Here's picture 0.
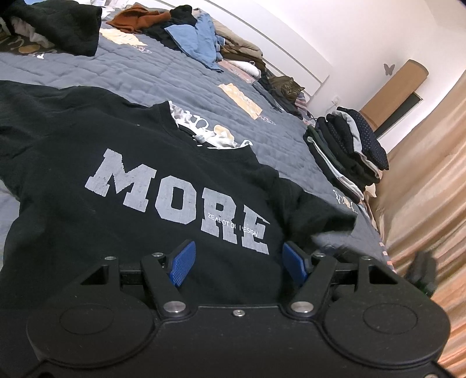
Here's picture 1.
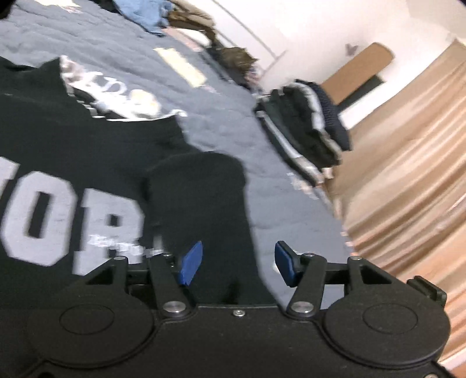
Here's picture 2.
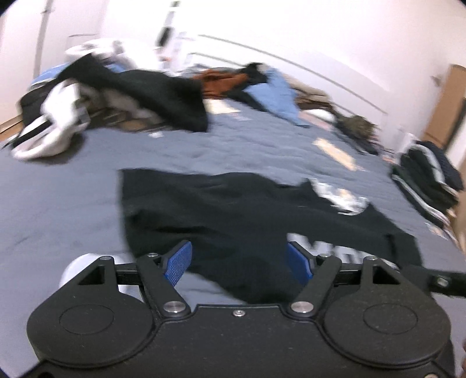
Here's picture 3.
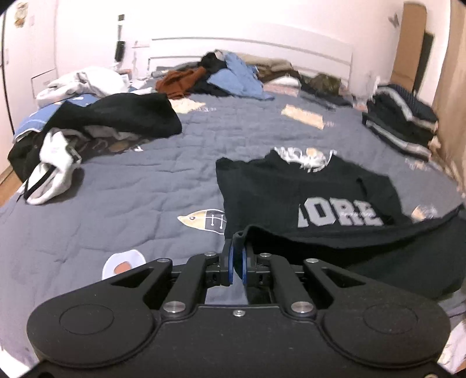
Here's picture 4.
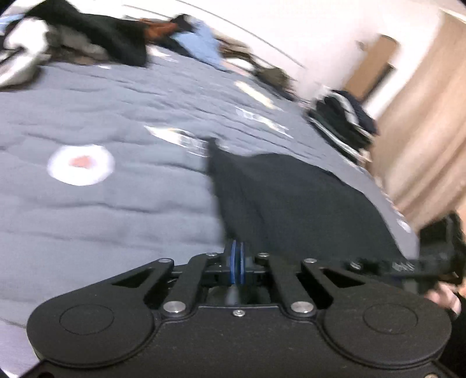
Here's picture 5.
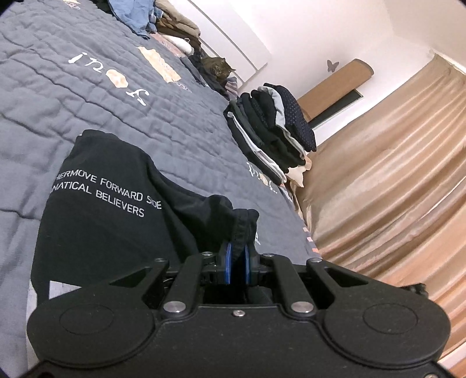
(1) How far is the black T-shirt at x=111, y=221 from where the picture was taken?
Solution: The depth is 5.9 inches.
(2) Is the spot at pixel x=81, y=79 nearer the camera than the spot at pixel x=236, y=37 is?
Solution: Yes
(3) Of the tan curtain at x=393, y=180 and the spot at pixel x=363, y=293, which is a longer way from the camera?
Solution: Looks like the tan curtain at x=393, y=180.
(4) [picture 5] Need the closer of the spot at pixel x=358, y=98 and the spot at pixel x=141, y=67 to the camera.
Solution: The spot at pixel x=141, y=67 is closer to the camera.
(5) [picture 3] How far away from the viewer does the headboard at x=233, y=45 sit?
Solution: About 55.9 inches.
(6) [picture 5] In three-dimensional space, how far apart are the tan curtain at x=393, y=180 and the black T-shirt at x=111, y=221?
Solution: About 60.5 inches.
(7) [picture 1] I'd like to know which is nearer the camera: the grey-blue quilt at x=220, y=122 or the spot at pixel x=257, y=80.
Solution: I'd say the grey-blue quilt at x=220, y=122.
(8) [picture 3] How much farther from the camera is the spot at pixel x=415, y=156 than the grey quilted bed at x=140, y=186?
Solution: The spot at pixel x=415, y=156 is farther by 13.3 inches.
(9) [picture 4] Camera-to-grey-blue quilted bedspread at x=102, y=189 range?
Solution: 6.7 inches from the camera.
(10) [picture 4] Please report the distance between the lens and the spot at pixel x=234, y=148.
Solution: Estimated at 14.5 inches.
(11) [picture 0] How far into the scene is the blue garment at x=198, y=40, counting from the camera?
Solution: Approximately 32.5 inches.
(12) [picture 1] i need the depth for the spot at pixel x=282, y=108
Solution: About 31.3 inches from the camera.
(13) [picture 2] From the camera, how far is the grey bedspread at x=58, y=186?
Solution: Approximately 9.2 inches.
